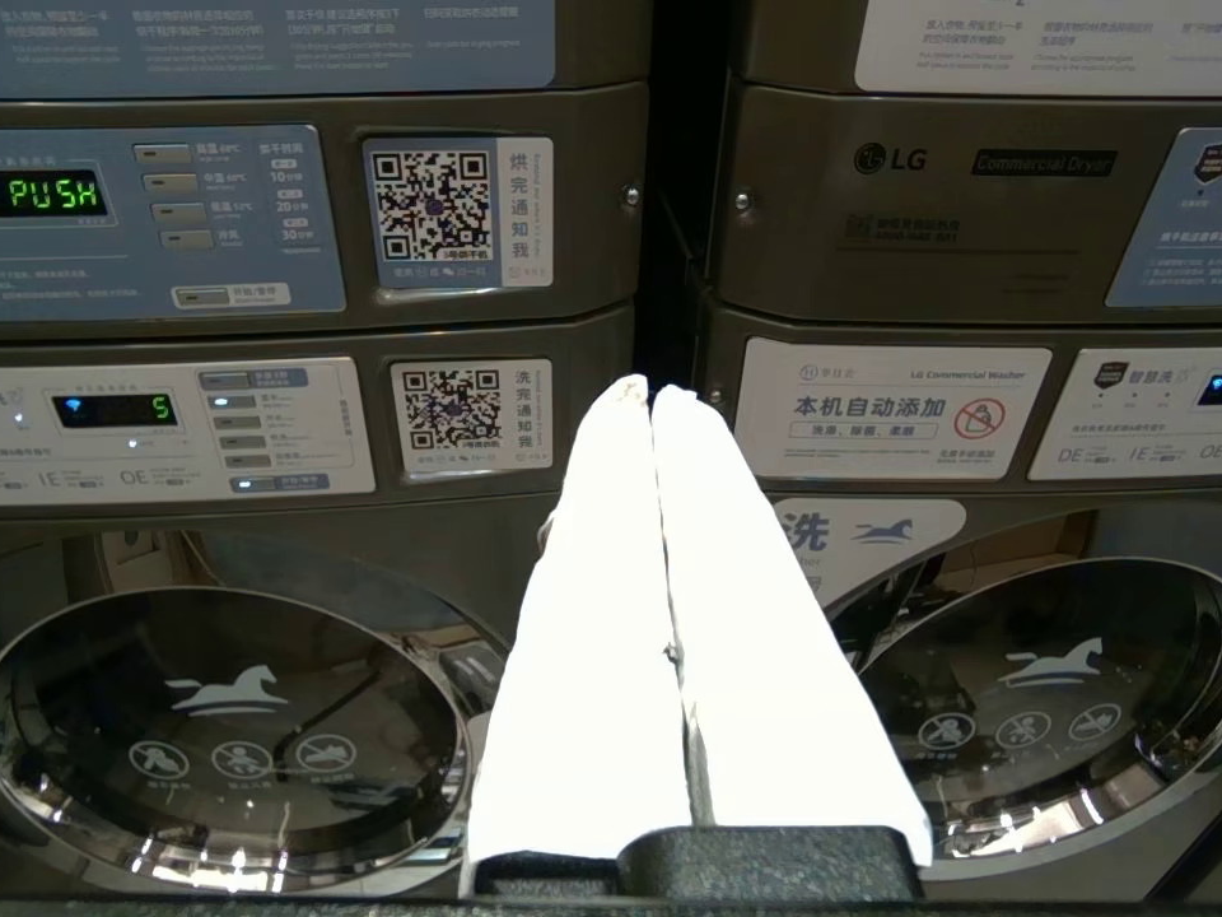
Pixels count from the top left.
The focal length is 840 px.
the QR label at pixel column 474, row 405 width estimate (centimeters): 10
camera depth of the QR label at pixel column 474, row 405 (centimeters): 55
